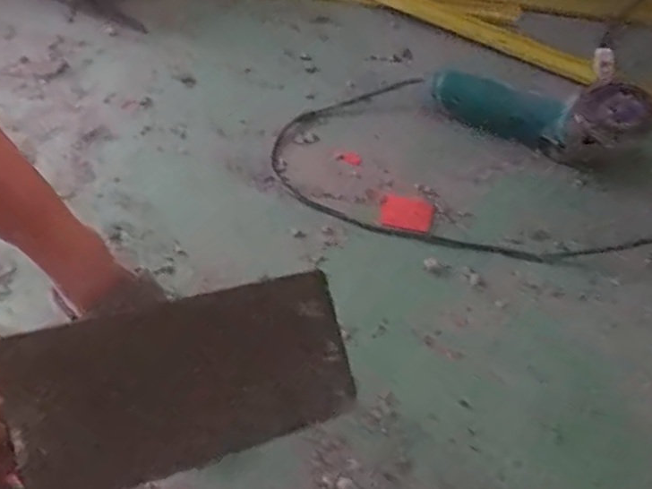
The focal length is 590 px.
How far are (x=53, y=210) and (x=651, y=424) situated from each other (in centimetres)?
62.6

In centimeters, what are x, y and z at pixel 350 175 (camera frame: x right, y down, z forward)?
(3.2, -9.0, 76.9)

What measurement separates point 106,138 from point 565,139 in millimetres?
601

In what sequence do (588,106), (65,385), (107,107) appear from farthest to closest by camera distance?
(107,107), (588,106), (65,385)

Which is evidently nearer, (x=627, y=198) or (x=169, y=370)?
(x=169, y=370)

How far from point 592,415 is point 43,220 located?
0.57 metres

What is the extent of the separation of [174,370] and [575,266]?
0.55m

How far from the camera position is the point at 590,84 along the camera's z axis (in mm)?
778

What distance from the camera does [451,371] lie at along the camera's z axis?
0.65 meters

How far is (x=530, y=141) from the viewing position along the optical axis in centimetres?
73.7

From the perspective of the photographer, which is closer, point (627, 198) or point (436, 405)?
point (436, 405)

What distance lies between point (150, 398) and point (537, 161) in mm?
603

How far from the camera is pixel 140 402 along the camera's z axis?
0.27 metres

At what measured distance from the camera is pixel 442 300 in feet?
2.24

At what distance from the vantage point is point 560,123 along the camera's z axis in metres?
0.71

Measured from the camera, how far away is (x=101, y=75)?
35.14 inches

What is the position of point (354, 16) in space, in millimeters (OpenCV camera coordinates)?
(43, -345, 897)

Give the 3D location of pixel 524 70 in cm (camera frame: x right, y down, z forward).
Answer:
(27.9, -24.5, 82.8)

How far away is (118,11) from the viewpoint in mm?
947

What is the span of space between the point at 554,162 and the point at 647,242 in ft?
0.47

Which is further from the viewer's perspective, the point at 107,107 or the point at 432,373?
the point at 107,107

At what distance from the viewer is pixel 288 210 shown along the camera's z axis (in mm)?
754

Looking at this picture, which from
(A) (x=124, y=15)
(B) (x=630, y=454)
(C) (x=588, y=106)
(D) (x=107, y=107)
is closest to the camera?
(B) (x=630, y=454)
